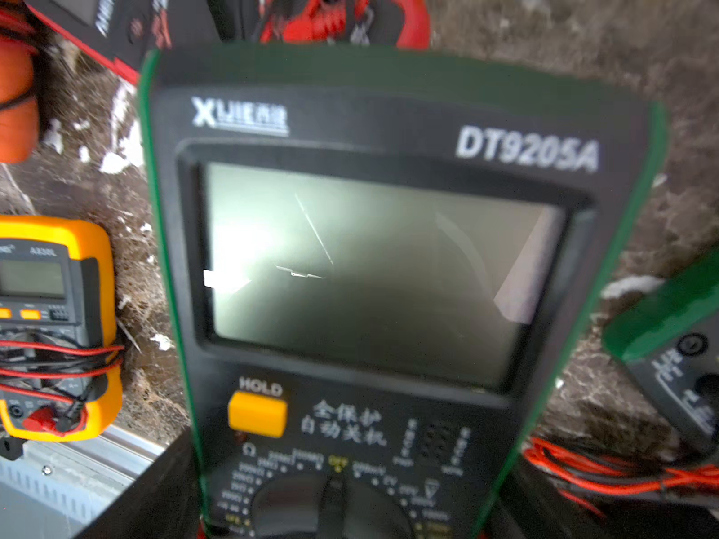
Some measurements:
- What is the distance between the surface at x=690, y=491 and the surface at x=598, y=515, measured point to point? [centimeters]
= 4.2
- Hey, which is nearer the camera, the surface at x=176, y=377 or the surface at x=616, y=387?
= surface at x=616, y=387
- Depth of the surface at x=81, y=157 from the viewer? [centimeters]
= 18.3
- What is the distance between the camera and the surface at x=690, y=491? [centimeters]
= 15.5
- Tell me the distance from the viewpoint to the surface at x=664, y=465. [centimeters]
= 15.7
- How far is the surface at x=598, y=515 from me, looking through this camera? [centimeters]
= 17.2
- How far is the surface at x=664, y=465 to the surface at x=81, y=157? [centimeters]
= 36.3
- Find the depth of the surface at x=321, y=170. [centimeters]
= 4.9
